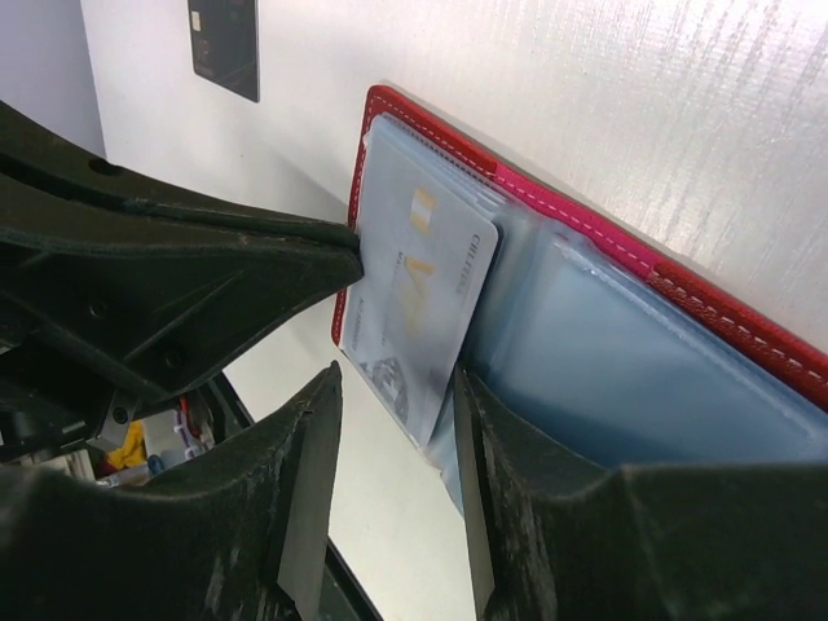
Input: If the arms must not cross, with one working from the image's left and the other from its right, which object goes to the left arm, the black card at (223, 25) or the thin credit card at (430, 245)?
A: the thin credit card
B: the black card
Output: B: the black card
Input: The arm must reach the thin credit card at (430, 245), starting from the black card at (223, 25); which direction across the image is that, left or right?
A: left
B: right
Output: B: right
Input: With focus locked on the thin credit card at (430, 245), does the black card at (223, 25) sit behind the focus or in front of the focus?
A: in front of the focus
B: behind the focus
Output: B: behind the focus
